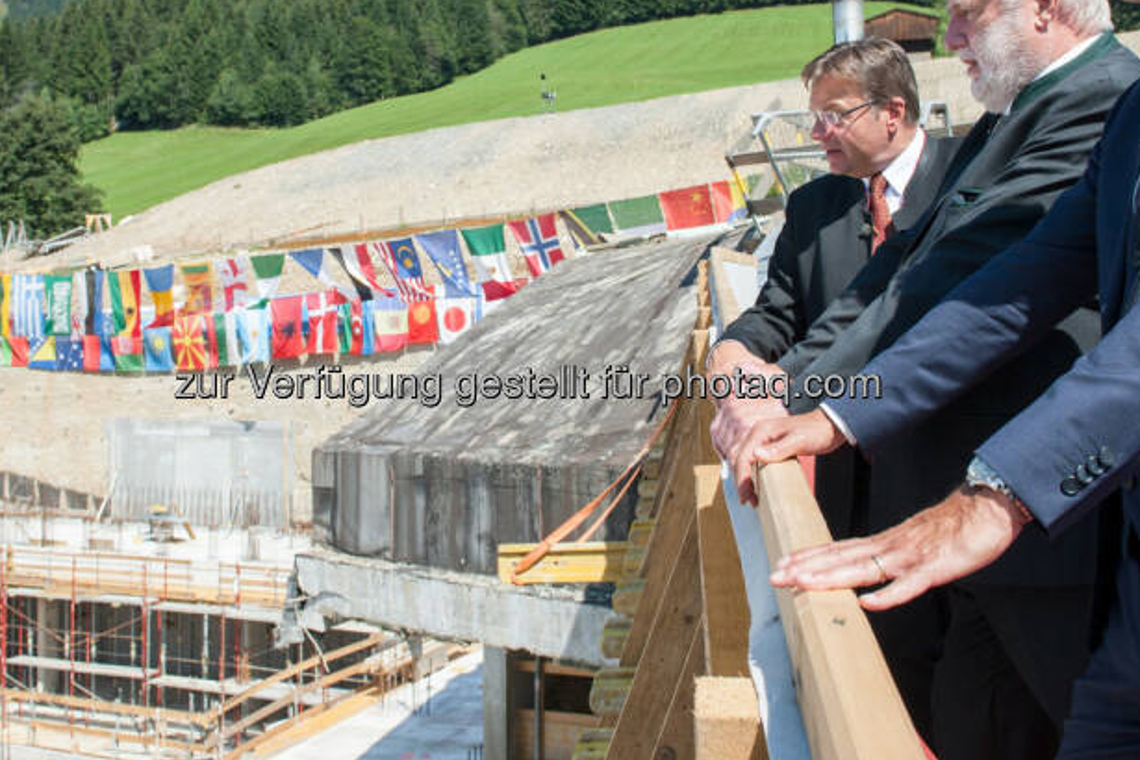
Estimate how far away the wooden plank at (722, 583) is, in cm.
209.0
